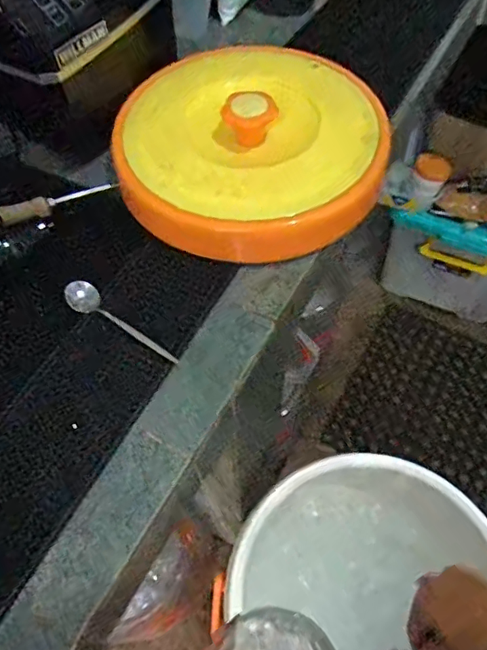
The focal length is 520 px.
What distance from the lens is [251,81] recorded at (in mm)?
611

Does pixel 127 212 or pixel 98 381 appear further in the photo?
pixel 127 212

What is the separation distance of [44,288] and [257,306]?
8.15 inches

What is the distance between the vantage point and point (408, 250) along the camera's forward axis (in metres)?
1.495

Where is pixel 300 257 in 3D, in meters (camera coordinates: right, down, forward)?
(0.057, -0.068, 0.518)

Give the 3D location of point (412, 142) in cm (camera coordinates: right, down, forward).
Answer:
(41.7, -45.0, 127.5)

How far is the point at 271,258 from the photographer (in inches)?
20.52

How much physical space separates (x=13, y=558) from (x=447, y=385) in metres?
0.477

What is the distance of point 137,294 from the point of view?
51.0 cm

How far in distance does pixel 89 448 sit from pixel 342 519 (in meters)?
0.380

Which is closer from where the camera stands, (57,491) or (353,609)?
(57,491)

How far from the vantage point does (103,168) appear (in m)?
0.610

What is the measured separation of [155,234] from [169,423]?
20.4cm

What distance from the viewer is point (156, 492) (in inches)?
16.42

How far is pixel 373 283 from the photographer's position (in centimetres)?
164.3

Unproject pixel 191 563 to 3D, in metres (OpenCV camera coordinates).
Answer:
(-0.093, 0.427, 0.927)

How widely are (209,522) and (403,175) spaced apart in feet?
3.137

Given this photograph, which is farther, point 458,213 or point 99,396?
point 458,213

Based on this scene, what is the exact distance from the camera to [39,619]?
37.4cm

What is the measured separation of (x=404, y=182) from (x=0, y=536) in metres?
1.235

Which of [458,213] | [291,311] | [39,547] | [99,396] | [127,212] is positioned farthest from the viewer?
[458,213]

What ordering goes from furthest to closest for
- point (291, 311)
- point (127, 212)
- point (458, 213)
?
point (458, 213) > point (127, 212) > point (291, 311)

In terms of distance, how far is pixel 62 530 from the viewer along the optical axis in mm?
402
